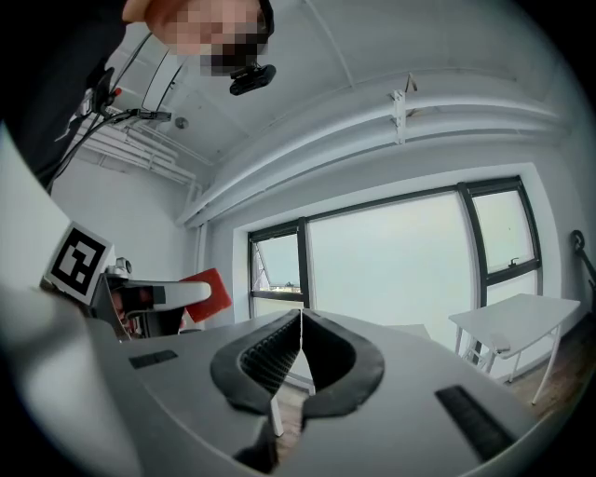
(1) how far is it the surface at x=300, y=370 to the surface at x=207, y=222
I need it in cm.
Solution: 229.8 cm.
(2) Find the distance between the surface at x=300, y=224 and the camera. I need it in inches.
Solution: 61.2 in.
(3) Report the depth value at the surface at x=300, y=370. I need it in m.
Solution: 0.503 m.
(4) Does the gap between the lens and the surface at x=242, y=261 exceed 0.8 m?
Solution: Yes.
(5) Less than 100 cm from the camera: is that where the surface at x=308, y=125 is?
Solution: Yes.
